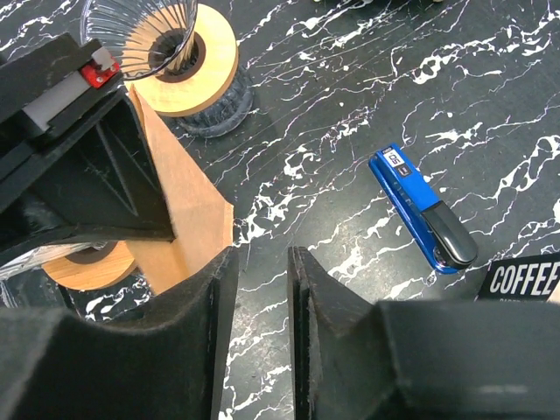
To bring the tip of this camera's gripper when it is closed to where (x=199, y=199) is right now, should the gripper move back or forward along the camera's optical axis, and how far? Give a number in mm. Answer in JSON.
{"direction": "forward", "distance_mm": 42}

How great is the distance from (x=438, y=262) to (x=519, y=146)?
162mm

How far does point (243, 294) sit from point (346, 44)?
1.095 ft

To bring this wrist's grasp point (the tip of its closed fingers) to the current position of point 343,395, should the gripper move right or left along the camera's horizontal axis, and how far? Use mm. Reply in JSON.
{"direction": "right", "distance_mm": 18}

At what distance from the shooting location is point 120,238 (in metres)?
0.15

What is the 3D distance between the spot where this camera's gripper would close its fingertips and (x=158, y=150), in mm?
72

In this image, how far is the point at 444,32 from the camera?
1.368 ft

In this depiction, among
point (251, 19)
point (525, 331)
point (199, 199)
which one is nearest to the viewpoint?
point (525, 331)

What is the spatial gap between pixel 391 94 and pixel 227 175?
0.22 meters

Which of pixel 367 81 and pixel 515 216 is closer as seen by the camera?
pixel 515 216

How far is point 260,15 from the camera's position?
0.46 meters

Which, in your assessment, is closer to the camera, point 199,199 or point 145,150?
point 145,150

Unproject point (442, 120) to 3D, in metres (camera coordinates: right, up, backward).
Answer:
(0.188, 0.108, -0.399)

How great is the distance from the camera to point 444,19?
420 millimetres

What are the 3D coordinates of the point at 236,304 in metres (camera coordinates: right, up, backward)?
(-0.051, -0.105, -0.395)

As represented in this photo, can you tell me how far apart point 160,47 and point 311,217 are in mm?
239

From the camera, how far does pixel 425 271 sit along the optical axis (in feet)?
1.22

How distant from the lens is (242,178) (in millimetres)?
421

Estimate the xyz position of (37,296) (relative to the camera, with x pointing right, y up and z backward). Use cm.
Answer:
(-31.2, -10.6, -43.6)

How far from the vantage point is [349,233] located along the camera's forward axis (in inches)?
15.41

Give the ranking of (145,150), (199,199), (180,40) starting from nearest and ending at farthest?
1. (145,150)
2. (199,199)
3. (180,40)

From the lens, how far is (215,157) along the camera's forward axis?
43.1cm

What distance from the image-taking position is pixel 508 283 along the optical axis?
0.31 meters

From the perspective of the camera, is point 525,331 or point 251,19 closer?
point 525,331

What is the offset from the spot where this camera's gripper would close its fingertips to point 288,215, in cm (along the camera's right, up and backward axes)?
(1.7, 1.4, -25.5)

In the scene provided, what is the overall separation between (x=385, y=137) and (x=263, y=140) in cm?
14.6

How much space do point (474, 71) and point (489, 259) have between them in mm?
221
